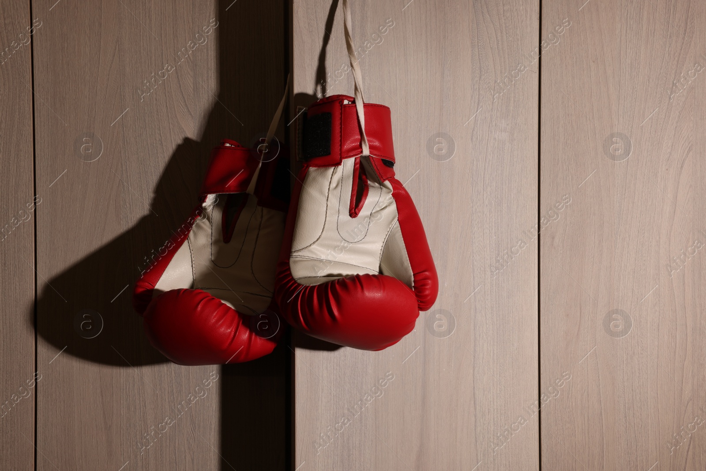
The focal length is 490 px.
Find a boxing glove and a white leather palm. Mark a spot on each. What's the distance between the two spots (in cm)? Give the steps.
Boxing glove: pixel (353, 234), depth ~ 52.8 cm
White leather palm: pixel (230, 259), depth ~ 57.5 cm
Offset in the image plane ~ 14.8 cm
Depth offset = 57.5 - 52.8 = 4.7 cm
Straight-line distance = sqrt(offset in the image plane**2 + depth offset**2) = sqrt(14.8**2 + 4.7**2) = 15.5 cm
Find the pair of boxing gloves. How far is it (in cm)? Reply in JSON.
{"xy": [294, 249], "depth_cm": 51.5}
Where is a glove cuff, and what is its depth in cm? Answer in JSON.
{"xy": [345, 133], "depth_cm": 52.6}
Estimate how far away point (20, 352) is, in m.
0.66
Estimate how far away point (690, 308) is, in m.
0.67
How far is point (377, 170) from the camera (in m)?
0.53
